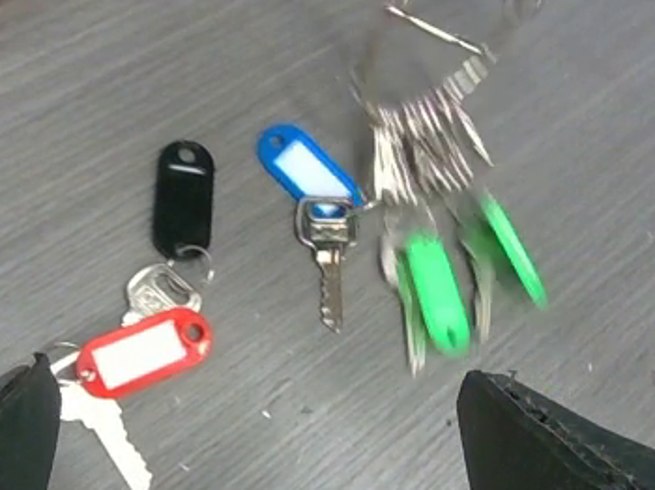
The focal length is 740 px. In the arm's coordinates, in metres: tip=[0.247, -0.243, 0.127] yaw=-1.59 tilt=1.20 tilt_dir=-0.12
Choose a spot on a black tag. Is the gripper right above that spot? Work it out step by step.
Black tag: pixel (186, 163)
Spot straight below the gripper: (177, 449)
Gap right in the picture ~ -0.003 m
Gap up in the picture ~ 0.105 m
Picture right, in the arm's axes = (cos(yaw), sin(yaw)) = (cos(-1.59), sin(-1.59)) = (-0.019, -1.000)
Picture up, in the arm's axes = (-sin(yaw), cos(yaw)) = (1.000, -0.019)
Move = gap right * picture right + gap up * picture up = -0.003 * (-0.019, -1.000) + 0.105 * (1.000, -0.019) = (0.105, 0.001) m
Target = tip + move = (0.247, -0.243) + (0.105, 0.001) = (0.352, -0.242) m
Distance to move = sqrt(0.105**2 + 0.001**2) = 0.105 m
Lined up (within 0.02 m)? 0.105 >= 0.02, so no
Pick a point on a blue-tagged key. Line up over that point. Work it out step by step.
Blue-tagged key: pixel (292, 159)
Spot straight below the gripper: (177, 449)
Gap right in the picture ~ 0.039 m
Gap up in the picture ~ 0.113 m
Picture right, in the arm's axes = (cos(yaw), sin(yaw)) = (cos(-1.59), sin(-1.59)) = (-0.019, -1.000)
Picture up, in the arm's axes = (-sin(yaw), cos(yaw)) = (1.000, -0.019)
Move = gap right * picture right + gap up * picture up = 0.039 * (-0.019, -1.000) + 0.113 * (1.000, -0.019) = (0.112, -0.041) m
Target = tip + move = (0.247, -0.243) + (0.112, -0.041) = (0.359, -0.284) m
Distance to move = sqrt(0.112**2 + (-0.041)**2) = 0.119 m
Lined up before moving (within 0.02 m)? 0.119 >= 0.02, so no
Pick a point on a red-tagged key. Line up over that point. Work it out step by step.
Red-tagged key: pixel (126, 360)
Spot straight below the gripper: (177, 449)
Gap right in the picture ~ -0.021 m
Gap up in the picture ~ 0.029 m
Picture right, in the arm's axes = (cos(yaw), sin(yaw)) = (cos(-1.59), sin(-1.59)) = (-0.019, -1.000)
Picture up, in the arm's axes = (-sin(yaw), cos(yaw)) = (1.000, -0.019)
Move = gap right * picture right + gap up * picture up = -0.021 * (-0.019, -1.000) + 0.029 * (1.000, -0.019) = (0.029, 0.020) m
Target = tip + move = (0.247, -0.243) + (0.029, 0.020) = (0.276, -0.223) m
Distance to move = sqrt(0.029**2 + 0.020**2) = 0.035 m
Lined up before moving (within 0.02 m)? 0.035 >= 0.02, so no
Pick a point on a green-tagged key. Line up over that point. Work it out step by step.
Green-tagged key: pixel (438, 296)
Spot straight below the gripper: (177, 449)
Gap right in the picture ~ 0.099 m
Gap up in the picture ~ 0.062 m
Picture right, in the arm's axes = (cos(yaw), sin(yaw)) = (cos(-1.59), sin(-1.59)) = (-0.019, -1.000)
Picture up, in the arm's axes = (-sin(yaw), cos(yaw)) = (1.000, -0.019)
Move = gap right * picture right + gap up * picture up = 0.099 * (-0.019, -1.000) + 0.062 * (1.000, -0.019) = (0.060, -0.100) m
Target = tip + move = (0.247, -0.243) + (0.060, -0.100) = (0.307, -0.343) m
Distance to move = sqrt(0.060**2 + (-0.100)**2) = 0.117 m
Lined up before moving (within 0.02 m)? 0.117 >= 0.02, so no
